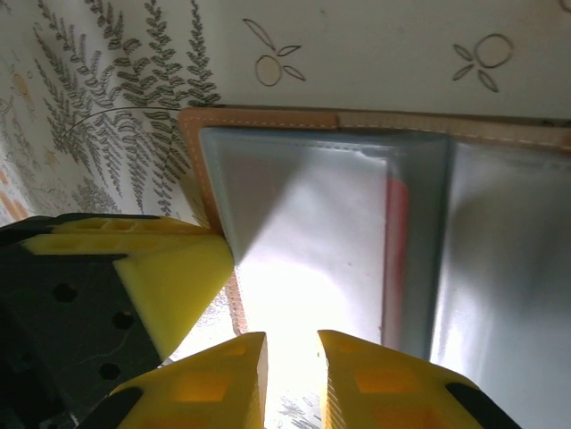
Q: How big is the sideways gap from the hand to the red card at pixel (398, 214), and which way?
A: right: 0.9 in
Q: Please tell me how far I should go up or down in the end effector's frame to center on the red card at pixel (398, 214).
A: up: 1.6 in
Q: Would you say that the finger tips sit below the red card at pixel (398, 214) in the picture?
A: yes
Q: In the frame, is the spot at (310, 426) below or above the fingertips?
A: below
